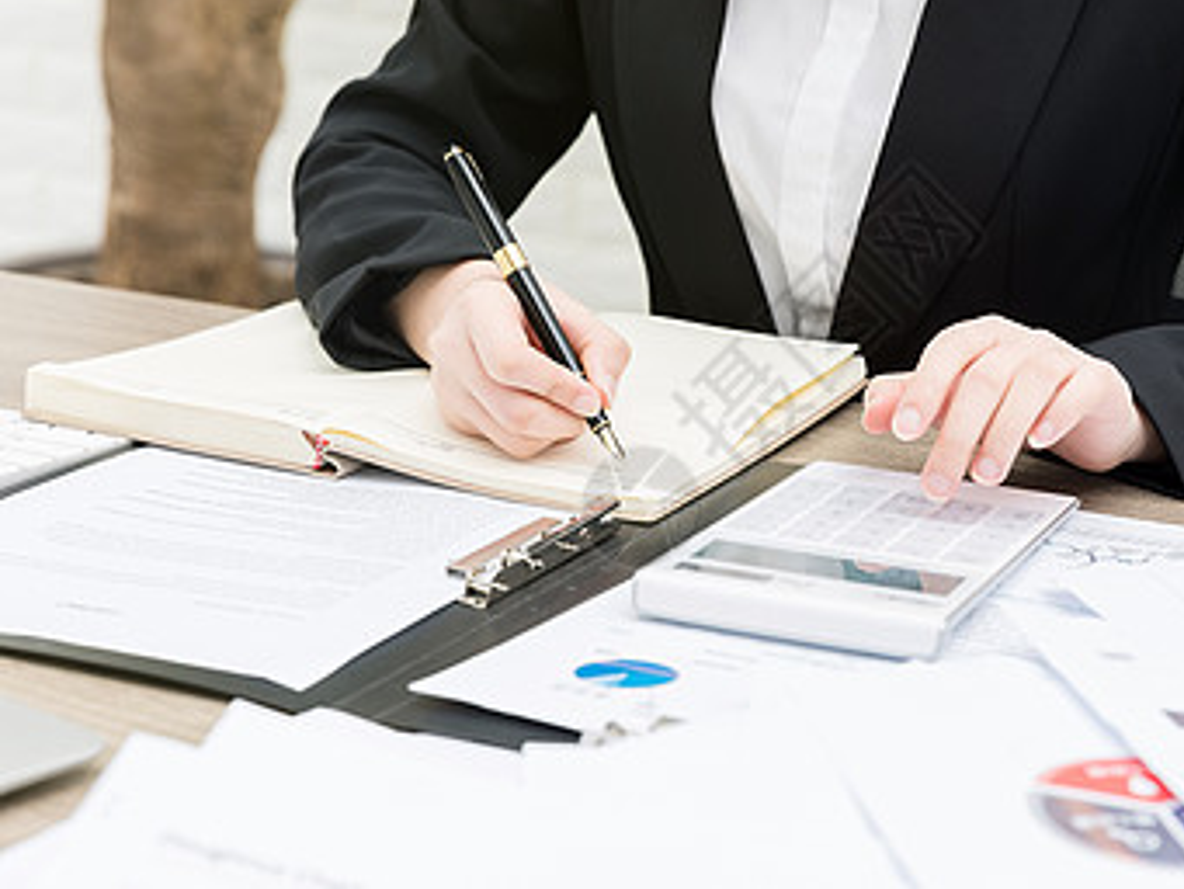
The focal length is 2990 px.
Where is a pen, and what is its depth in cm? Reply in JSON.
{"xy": [519, 279], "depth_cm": 108.6}
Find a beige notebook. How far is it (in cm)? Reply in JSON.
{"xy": [401, 421], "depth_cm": 108.4}
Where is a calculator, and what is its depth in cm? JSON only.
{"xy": [848, 560], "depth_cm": 94.6}
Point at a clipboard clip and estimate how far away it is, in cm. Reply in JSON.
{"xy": [529, 553], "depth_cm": 95.6}
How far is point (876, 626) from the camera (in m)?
0.893
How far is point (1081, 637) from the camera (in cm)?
89.2
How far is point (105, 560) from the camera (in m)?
0.951
